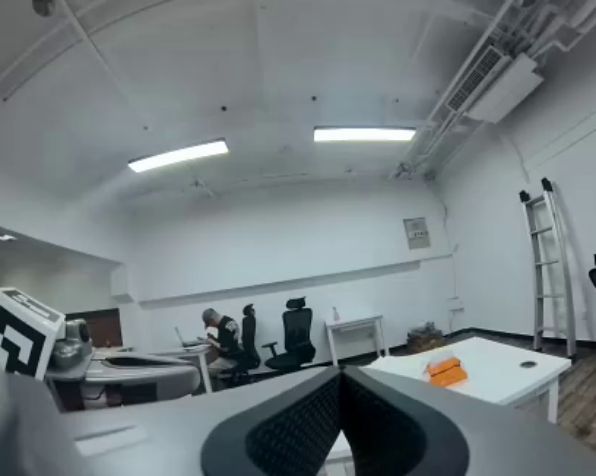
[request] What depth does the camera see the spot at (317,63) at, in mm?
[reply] About 1848 mm from the camera.
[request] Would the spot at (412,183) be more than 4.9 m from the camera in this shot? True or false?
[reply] false
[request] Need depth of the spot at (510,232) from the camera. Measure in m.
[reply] The depth is 1.806 m.
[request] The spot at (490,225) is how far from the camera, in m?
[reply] That's 2.127 m.
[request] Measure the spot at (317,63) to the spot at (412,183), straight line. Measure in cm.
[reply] About 236.1 cm, straight-line.
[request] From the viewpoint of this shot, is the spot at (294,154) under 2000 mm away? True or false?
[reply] false
